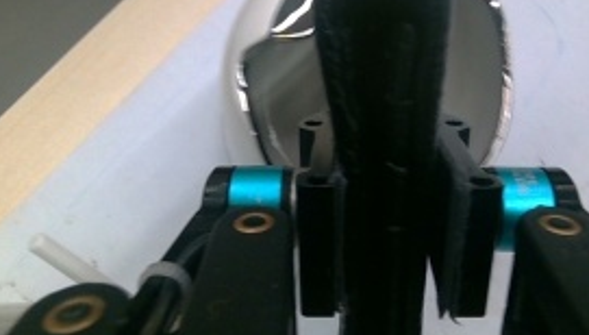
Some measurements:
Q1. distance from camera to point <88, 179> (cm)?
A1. 31.0 centimeters

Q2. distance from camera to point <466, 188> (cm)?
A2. 8.0 centimeters

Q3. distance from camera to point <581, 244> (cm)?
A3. 6.7 centimeters

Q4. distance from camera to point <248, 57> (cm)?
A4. 18.6 centimeters

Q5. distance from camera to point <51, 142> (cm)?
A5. 34.1 centimeters

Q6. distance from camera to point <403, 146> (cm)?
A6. 8.6 centimeters

